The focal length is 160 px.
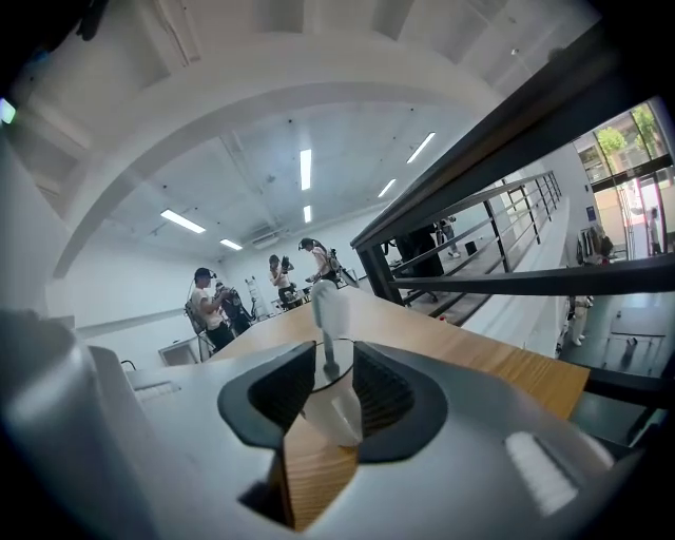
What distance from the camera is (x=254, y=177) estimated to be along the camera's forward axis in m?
2.798

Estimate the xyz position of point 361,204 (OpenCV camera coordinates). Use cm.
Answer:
(84.7, -218.3, 528.9)

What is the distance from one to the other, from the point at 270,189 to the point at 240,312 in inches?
118.95

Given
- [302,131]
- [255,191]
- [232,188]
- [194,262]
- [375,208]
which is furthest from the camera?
[375,208]

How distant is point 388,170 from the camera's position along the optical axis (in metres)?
4.630

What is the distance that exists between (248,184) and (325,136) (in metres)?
1.862

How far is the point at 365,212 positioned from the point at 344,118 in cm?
318.7

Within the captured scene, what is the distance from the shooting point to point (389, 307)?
1.395ft

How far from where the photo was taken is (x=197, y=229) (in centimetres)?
256.0

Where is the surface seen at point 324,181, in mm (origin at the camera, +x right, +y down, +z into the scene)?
(-357, -2405, 4187)

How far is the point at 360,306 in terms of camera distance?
1.813ft

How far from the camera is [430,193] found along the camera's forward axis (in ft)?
0.912

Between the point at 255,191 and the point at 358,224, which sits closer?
the point at 255,191

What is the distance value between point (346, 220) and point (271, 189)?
2598 millimetres

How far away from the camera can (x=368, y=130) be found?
2814mm

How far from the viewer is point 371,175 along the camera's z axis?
4694 mm

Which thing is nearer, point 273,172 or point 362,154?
point 273,172
